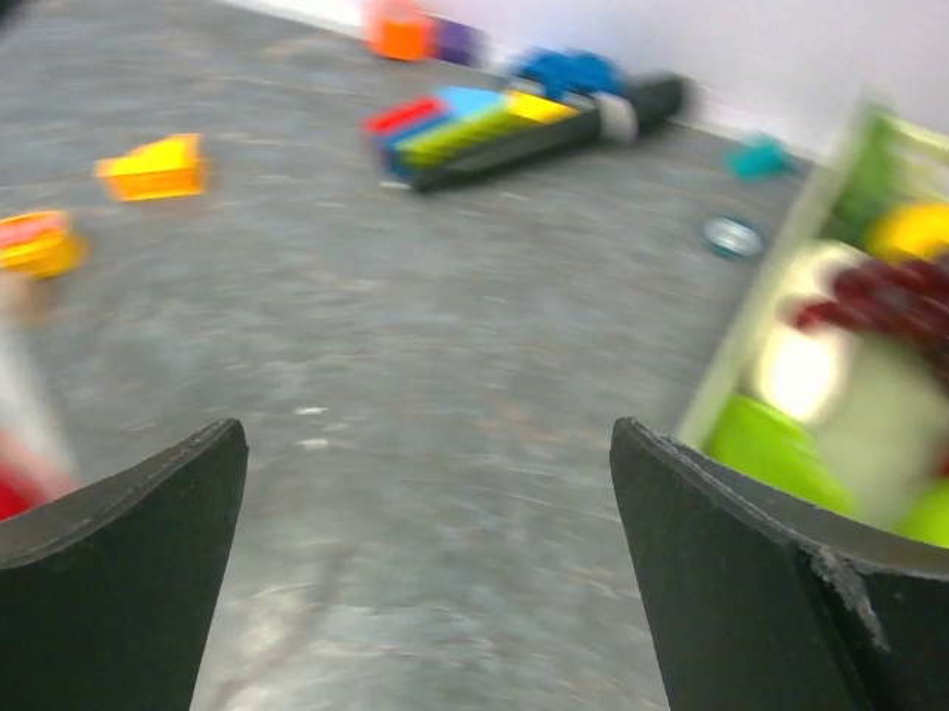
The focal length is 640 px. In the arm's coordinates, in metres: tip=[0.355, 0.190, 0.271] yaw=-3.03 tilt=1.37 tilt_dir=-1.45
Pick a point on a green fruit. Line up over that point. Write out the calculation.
Green fruit: pixel (762, 445)
Going straight down, the gripper lands at: (457, 587)
Error right in the image ~ 0.174 m
Error up in the image ~ 0.068 m
Image right, in the arm's axes = (cos(yaw), sin(yaw)) = (cos(-3.03), sin(-3.03)) = (-0.994, -0.111)
Image up, in the arm's axes = (-sin(yaw), cos(yaw)) = (0.111, -0.994)
Move = error right * image right + error up * image up = 0.174 * (-0.994, -0.111) + 0.068 * (0.111, -0.994) = (-0.165, -0.087) m
Target = tip + move = (0.355, 0.190) + (-0.165, -0.087) = (0.190, 0.103) m
Distance to move = sqrt((-0.165)**2 + (-0.087)**2) = 0.187 m
Already lined up (within 0.02 m)? 0.187 >= 0.02, so no
